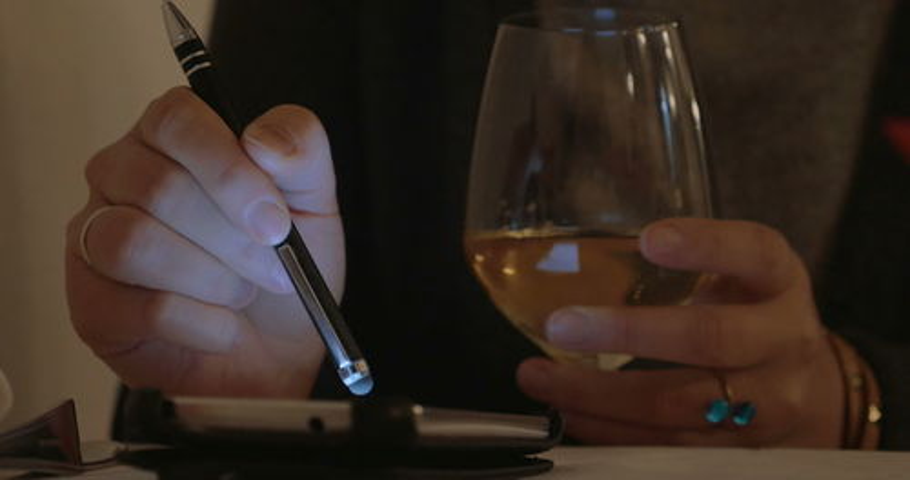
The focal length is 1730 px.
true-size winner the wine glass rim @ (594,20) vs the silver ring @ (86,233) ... the wine glass rim
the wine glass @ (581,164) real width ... 0.079 meters
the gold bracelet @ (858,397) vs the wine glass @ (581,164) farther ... the gold bracelet
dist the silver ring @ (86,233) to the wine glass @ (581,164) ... 0.177 meters
